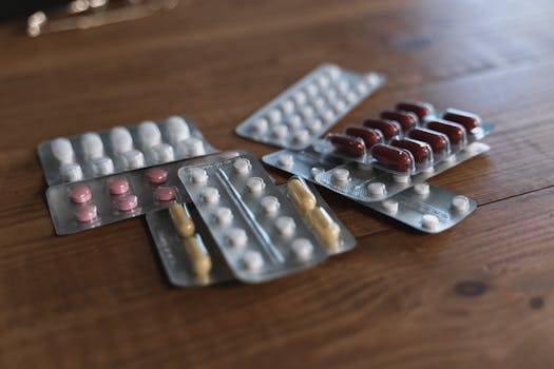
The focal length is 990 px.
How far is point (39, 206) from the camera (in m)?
0.497
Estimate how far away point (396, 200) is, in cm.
47.7
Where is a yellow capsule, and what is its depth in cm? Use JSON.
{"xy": [325, 228], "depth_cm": 45.2}
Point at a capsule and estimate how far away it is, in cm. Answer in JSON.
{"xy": [432, 139], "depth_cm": 49.8}
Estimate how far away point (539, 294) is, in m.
0.426
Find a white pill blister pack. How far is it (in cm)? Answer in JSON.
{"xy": [121, 150], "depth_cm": 52.5}
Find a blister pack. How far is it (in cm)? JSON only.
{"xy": [261, 217], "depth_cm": 46.0}
